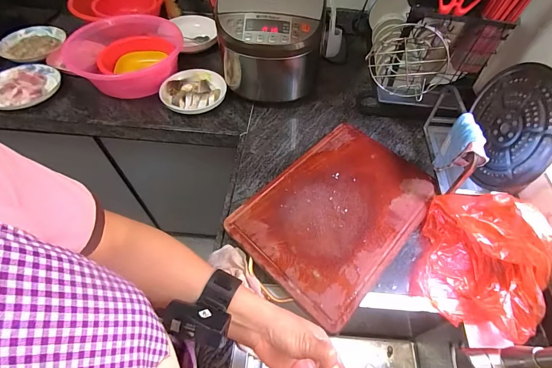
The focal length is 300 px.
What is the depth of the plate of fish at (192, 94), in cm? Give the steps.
Opposite edges: (158, 91), (226, 91)
Actual size: about 18.4 cm
Size in the image = 226 - 158 = 68 px
Distance from the camera = focal length * actual size / size in the image = 300 * 18.4 / 68 = 81.2 cm
